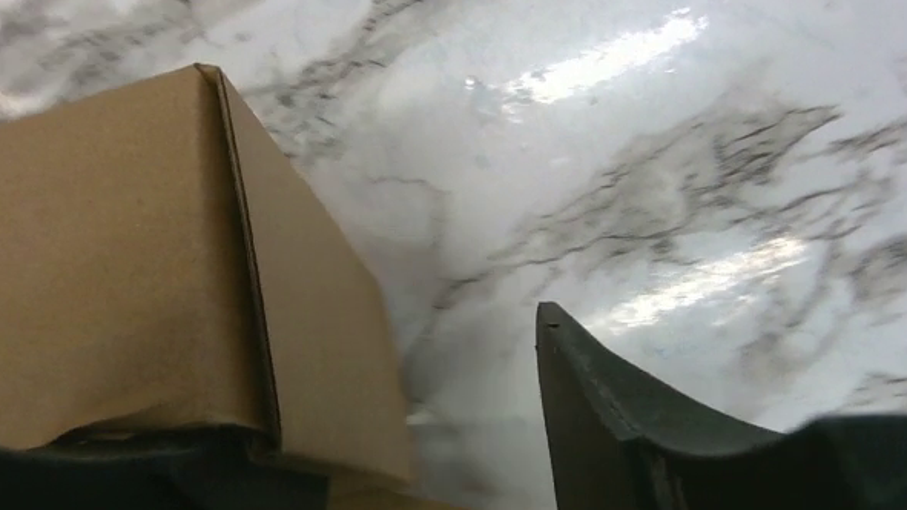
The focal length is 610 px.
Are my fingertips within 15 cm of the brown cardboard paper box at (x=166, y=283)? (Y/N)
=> Y
